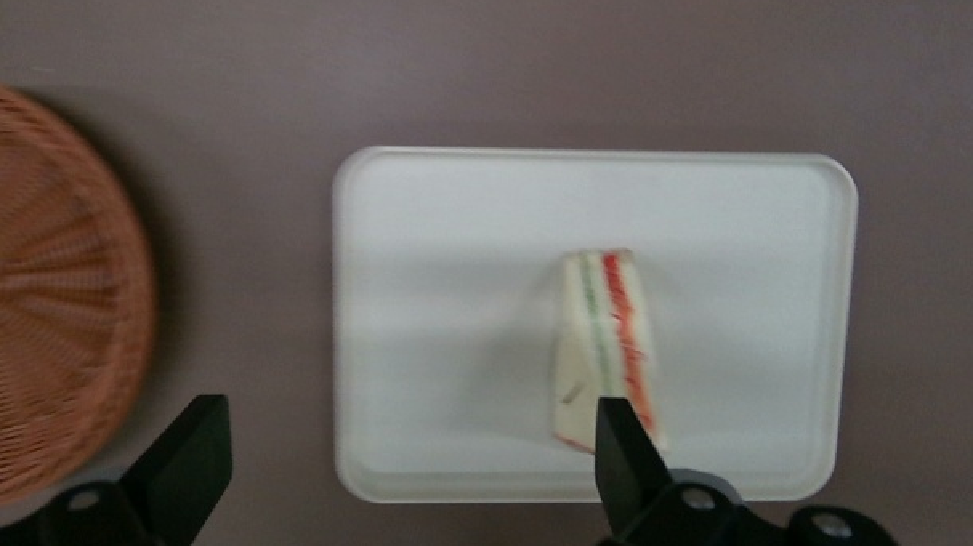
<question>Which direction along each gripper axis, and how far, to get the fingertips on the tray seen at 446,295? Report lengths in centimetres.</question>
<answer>Using the gripper's own axes, the move from the fingertips to the tray seen at 446,295 is 0.1 cm right, 6.1 cm down and 28.3 cm forward.</answer>
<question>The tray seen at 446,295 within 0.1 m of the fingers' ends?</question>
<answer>no</answer>
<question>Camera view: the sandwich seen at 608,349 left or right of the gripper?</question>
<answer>My answer: right.</answer>
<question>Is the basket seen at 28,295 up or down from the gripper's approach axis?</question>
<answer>For pointing at the basket seen at 28,295, the required vertical shift in the gripper frame is down.</answer>
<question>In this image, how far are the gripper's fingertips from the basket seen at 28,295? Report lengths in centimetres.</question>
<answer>Distance is 39.9 cm.</answer>
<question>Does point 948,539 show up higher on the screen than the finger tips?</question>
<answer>No.</answer>
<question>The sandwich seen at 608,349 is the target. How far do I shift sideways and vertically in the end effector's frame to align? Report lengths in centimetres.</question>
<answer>The gripper should go 11.0 cm right and 8.5 cm down.</answer>
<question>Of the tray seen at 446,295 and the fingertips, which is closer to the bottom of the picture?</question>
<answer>The fingertips are closer to the bottom edge than the tray seen at 446,295.</answer>
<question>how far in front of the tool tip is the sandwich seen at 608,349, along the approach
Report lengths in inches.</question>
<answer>Estimated 9.5 in.</answer>
